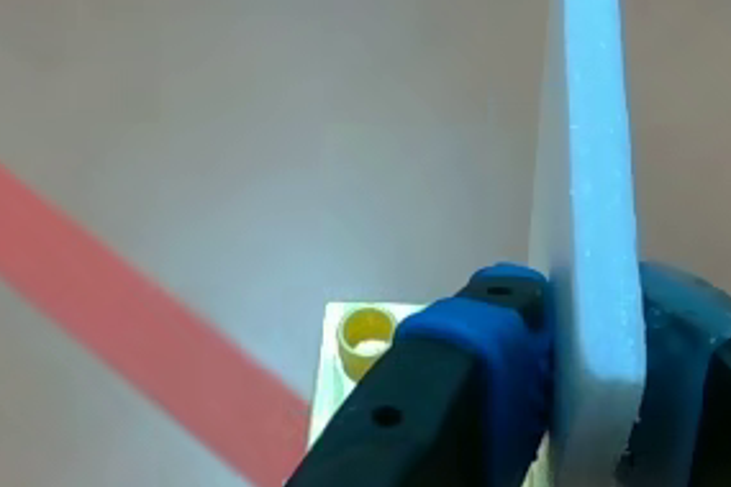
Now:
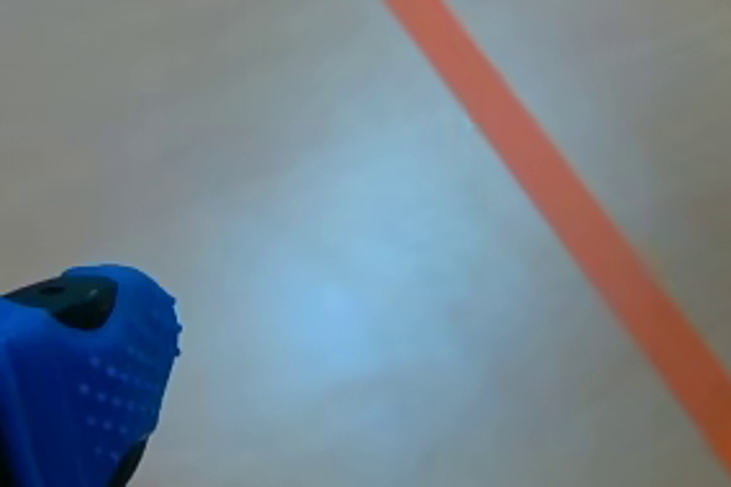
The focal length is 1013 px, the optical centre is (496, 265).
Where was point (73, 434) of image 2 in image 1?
on the gripper
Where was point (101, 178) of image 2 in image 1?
out of view
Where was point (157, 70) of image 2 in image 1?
out of view
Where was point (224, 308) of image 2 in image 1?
out of view
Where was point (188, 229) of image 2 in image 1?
out of view
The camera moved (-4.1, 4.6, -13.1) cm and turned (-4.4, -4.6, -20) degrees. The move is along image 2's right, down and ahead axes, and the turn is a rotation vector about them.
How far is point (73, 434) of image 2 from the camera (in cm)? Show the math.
Same point in image 1: it moves with the camera, so can't triangulate
Depth by eye: about 9.1 cm
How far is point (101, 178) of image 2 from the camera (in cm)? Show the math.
Same point in image 1: out of view, so can't triangulate
Depth by eye: about 29.9 cm
